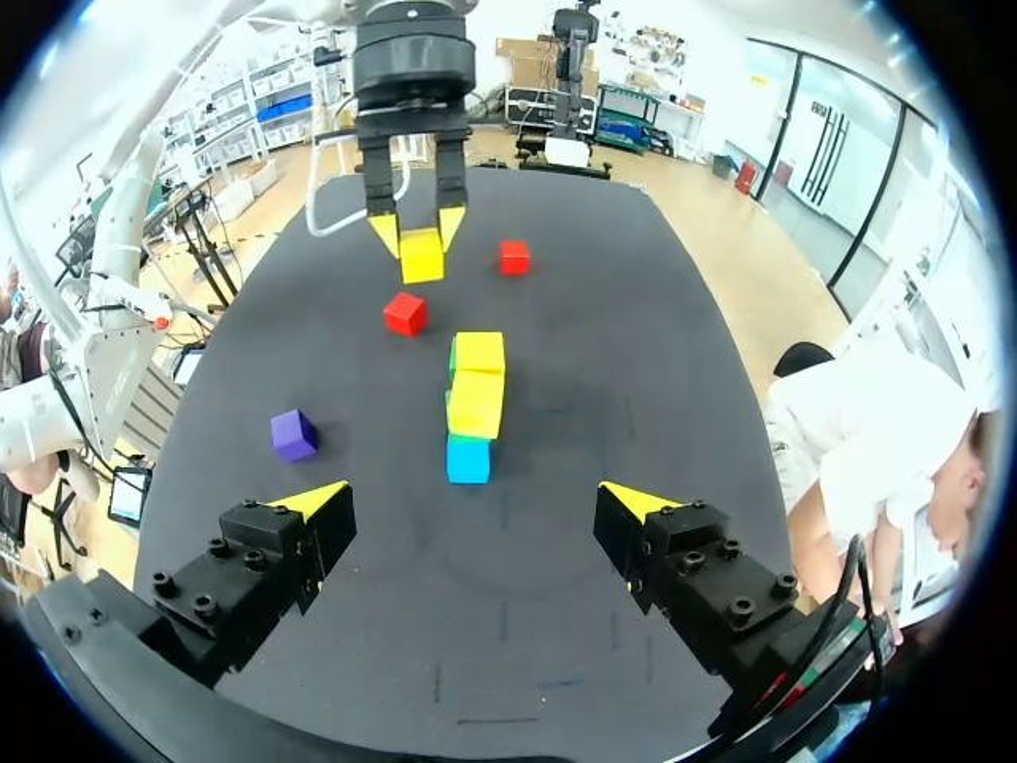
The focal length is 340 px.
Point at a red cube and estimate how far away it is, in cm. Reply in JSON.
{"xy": [407, 310], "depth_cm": 31.6}
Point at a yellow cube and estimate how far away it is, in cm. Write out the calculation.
Position in the image: (421, 255)
Edge pixels: (401, 258), (442, 252)
Size in the image = sqrt((442 - 401)^2 + (258 - 252)^2) = 41 px
Physical size: about 3.0 cm
Depth = focal length * physical size / size in the image = 340 * 3.0 / 41 = 24.9 cm
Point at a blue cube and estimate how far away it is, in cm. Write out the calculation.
Position in the image: (467, 457)
Edge pixels: (447, 459), (490, 459)
Size in the image = 490 - 447 = 43 px
Physical size: about 3.0 cm
Depth = focal length * physical size / size in the image = 340 * 3.0 / 43 = 23.7 cm
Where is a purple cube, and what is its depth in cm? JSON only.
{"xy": [294, 437], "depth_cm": 23.3}
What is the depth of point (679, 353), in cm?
33.3
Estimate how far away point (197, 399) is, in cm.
27.9
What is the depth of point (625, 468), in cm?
26.0
